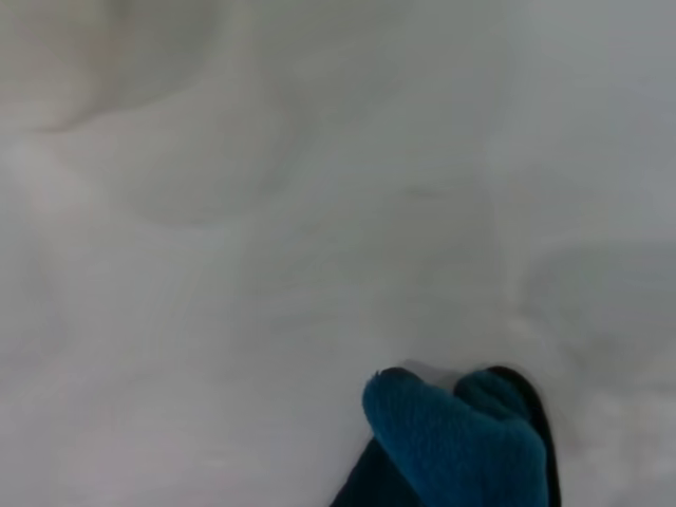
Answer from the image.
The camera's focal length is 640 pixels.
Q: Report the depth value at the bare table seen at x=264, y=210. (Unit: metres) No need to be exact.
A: I'd estimate 0.22m.
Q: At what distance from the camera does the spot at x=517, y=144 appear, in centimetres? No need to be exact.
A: Somewhere near 22cm.
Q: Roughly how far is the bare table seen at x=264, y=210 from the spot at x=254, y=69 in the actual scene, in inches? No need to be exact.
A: Roughly 2in.
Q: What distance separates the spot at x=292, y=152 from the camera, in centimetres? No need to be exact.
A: Roughly 22cm from the viewpoint.
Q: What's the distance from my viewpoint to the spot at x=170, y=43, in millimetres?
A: Somewhere near 217mm.
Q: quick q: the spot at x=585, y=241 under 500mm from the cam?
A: yes
